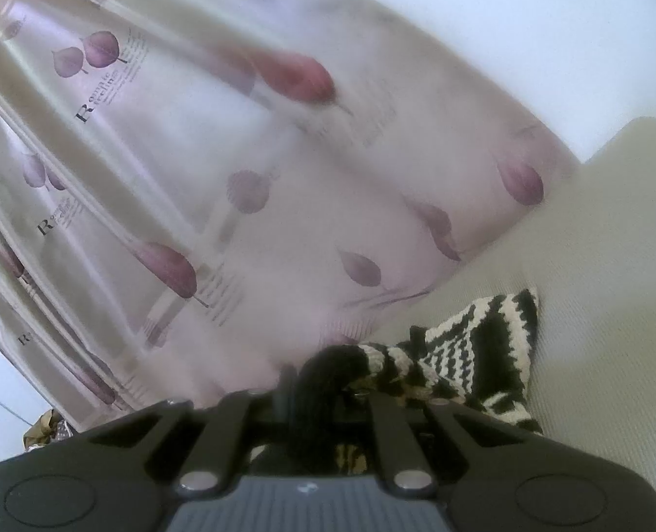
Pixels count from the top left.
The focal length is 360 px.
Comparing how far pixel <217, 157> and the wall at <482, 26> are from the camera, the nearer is the wall at <482, 26>.
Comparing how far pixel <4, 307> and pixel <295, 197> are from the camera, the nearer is pixel <295, 197>.
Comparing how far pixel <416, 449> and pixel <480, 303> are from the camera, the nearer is pixel <416, 449>.
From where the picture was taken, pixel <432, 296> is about 54.9 centimeters away.
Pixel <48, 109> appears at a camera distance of 54.9 centimeters.
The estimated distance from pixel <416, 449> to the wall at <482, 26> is 54.3 centimeters.
